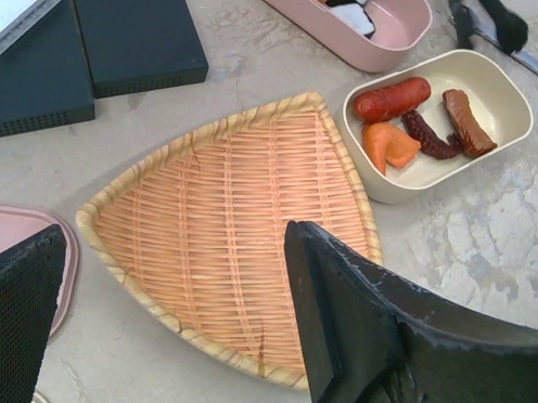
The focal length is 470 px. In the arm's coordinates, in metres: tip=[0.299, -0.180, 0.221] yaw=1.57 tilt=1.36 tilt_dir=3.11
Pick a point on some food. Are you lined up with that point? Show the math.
Food: at (387, 102)
Where the gripper would land if it went straight down: (154, 318)
Offset right in the image ≈ 0.194 m
Offset up in the image ≈ 0.187 m
Image right, in the arm's axes = (cos(yaw), sin(yaw)) = (cos(1.57), sin(1.57)) = (0.001, 1.000)
Image up, in the arm's axes = (-sin(yaw), cos(yaw)) = (-1.000, 0.001)
Move = offset right × image right + offset up × image up = 0.194 × (0.001, 1.000) + 0.187 × (-1.000, 0.001) = (-0.187, 0.194) m
Goal = tip + move = (0.299, -0.180) + (-0.187, 0.194) = (0.112, 0.014) m
Distance to move = √((-0.187)² + 0.194²) = 0.269 m
Lined up (within 0.02 m)? 0.269 ≥ 0.02, so no
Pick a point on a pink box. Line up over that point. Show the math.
Pink box: at (397, 8)
Where the gripper would land if it went straight down: (154, 318)
Offset right in the image ≈ 0.240 m
Offset up in the image ≈ 0.322 m
Image right, in the arm's axes = (cos(yaw), sin(yaw)) = (cos(1.57), sin(1.57)) = (0.001, 1.000)
Image up, in the arm's axes = (-sin(yaw), cos(yaw)) = (-1.000, 0.001)
Move = offset right × image right + offset up × image up = 0.240 × (0.001, 1.000) + 0.322 × (-1.000, 0.001) = (-0.322, 0.240) m
Goal = tip + move = (0.299, -0.180) + (-0.322, 0.240) = (-0.023, 0.060) m
Distance to move = √((-0.322)² + 0.240²) = 0.402 m
Lined up to begin with (within 0.02 m)? 0.402 ≥ 0.02, so no
